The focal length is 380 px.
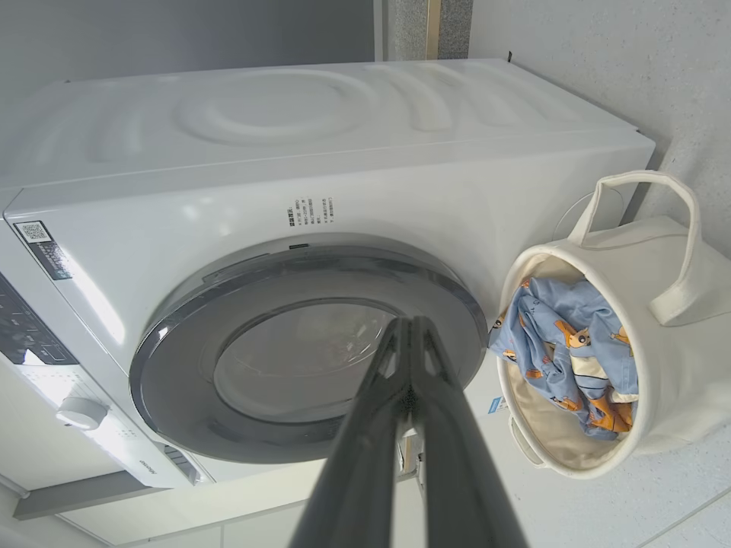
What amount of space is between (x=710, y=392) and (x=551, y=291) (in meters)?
0.209

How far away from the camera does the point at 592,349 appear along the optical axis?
41.0 cm

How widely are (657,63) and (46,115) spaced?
0.868 metres

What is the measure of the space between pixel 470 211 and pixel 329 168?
0.552 ft

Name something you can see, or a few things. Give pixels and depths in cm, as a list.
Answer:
- white washing machine [307, 129]: 48.4 cm
- light blue clothes [573, 336]: 43.1 cm
- cream canvas basket [703, 343]: 31.8 cm

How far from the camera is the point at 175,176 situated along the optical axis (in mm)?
413

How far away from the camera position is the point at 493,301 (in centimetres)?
52.1

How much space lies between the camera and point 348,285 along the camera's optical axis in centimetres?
44.6

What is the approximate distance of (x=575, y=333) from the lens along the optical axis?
43.7cm

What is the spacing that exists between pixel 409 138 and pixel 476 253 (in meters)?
0.162

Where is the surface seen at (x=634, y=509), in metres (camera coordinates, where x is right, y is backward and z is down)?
(0.485, -0.584, 0.427)

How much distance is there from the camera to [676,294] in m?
0.316

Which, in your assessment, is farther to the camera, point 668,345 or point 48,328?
point 48,328

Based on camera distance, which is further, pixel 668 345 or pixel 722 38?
pixel 722 38

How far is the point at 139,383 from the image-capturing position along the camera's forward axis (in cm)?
49.8

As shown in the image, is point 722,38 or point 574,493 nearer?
point 722,38

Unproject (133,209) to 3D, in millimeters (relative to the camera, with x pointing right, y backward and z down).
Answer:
(-224, -397, -62)

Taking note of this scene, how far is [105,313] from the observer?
46.8 centimetres
